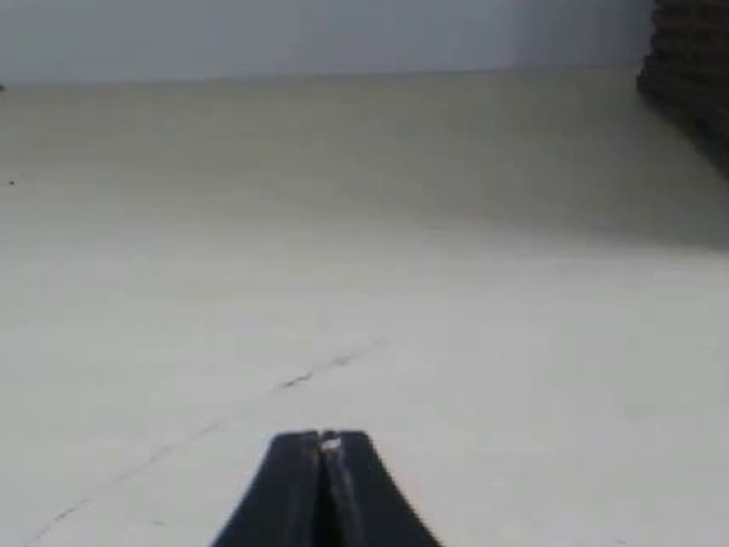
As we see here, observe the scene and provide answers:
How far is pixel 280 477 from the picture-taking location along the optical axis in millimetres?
99

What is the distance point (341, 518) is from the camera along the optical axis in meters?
0.09

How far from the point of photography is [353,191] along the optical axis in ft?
1.75

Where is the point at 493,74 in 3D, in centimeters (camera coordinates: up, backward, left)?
(16.2, -69.1, -10.4)

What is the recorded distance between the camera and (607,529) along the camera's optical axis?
1.062 ft

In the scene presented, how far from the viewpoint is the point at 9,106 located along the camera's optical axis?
644 mm

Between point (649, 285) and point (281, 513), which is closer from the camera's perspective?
point (281, 513)

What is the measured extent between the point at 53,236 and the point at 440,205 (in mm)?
234

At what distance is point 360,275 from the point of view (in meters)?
0.46

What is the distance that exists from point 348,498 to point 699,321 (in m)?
0.37

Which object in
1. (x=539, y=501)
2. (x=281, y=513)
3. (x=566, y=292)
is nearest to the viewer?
(x=281, y=513)

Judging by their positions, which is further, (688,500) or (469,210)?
(469,210)

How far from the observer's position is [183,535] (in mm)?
317

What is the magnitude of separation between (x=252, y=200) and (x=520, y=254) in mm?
169

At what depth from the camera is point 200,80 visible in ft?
2.24

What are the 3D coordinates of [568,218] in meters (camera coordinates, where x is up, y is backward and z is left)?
(0.032, -0.507, -0.120)

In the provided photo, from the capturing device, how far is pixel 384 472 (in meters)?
0.10

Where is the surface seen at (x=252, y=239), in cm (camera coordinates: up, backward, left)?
(2.0, -48.9, 6.6)

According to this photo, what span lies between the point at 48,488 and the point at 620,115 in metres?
0.47

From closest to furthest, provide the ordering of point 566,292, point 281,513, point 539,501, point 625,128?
point 281,513 < point 539,501 < point 566,292 < point 625,128

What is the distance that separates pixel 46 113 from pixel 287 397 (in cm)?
37.6

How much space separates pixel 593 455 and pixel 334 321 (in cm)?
14.0

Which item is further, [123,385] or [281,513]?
[123,385]
